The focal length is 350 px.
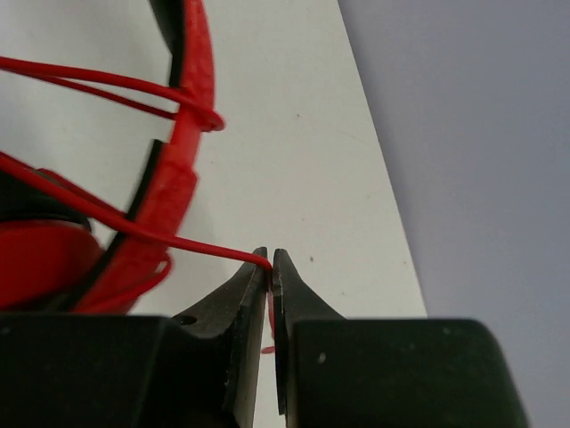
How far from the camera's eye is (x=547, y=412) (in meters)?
0.50

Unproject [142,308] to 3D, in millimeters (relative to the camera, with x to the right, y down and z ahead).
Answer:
(-142, 88, 343)

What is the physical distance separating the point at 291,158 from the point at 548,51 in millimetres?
335

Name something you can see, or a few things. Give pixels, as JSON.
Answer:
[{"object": "cord", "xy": [133, 226]}]

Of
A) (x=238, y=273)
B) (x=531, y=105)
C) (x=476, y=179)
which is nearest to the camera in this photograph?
(x=238, y=273)

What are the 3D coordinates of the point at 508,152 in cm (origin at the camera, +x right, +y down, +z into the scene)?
(30.2, -9.0, 46.8)

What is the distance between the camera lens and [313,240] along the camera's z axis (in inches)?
19.14

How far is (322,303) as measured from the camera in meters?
0.09

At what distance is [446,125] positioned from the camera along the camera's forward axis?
523 millimetres

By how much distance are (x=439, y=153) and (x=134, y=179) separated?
440 mm

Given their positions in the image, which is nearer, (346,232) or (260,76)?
(260,76)

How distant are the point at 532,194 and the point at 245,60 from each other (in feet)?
1.38

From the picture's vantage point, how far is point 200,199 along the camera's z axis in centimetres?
39.8

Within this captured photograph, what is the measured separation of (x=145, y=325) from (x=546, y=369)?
63.0 cm

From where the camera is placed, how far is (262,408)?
40.1 cm

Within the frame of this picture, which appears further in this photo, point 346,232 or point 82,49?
point 346,232

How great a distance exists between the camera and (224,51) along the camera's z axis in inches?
17.66

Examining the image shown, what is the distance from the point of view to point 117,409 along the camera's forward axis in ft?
0.10
